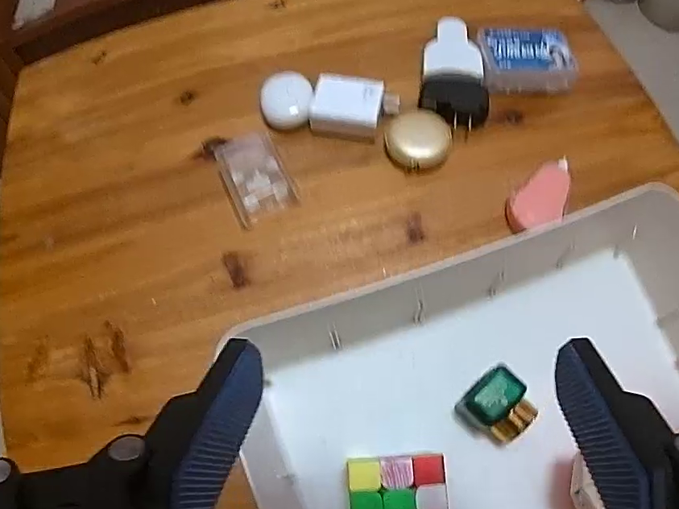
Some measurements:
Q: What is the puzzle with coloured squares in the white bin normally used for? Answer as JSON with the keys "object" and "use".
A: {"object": "puzzle cube", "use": "twisting its sides to match up the colours as a game"}
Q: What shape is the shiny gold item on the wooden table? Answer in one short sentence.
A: It is round.
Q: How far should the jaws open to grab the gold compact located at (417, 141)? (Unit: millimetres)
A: 57
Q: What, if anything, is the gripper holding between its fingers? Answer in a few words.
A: Nothing
